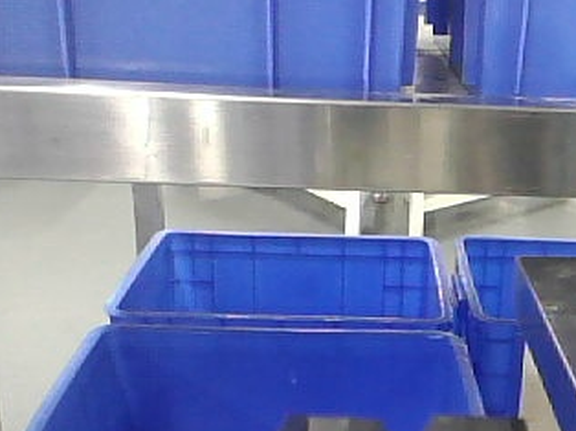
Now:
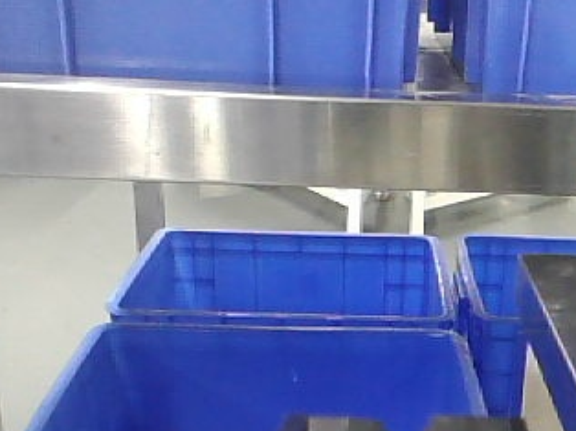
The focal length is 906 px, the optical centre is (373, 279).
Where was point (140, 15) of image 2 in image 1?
[139, 18]
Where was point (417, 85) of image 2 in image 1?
[415, 87]
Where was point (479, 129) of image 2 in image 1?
[477, 131]
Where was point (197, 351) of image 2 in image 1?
[196, 352]
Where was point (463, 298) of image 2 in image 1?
[461, 299]
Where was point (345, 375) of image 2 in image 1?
[344, 376]
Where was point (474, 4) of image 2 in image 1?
[471, 7]
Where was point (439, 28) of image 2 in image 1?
[437, 30]
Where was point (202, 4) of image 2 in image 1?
[201, 7]
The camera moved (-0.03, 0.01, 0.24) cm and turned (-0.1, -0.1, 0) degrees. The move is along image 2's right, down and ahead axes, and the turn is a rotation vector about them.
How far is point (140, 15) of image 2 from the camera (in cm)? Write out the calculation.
In image 1: (139, 18)
Lens distortion: small
Without the rotation = (139, 18) rotated by (0.1, 0.1, 0) degrees = (141, 16)
Disparity in x = 141 - 140 = 1 px, too small to triangulate
Estimated depth ≈ 59.9 cm
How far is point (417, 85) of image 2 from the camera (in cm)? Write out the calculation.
In image 1: (415, 87)
Lens distortion: small
Without the rotation = (415, 87) rotated by (0.1, 0.1, 0) degrees = (417, 85)
Disparity in x = 417 - 417 = 0 px, too small to triangulate
Estimated depth ≈ 63.6 cm
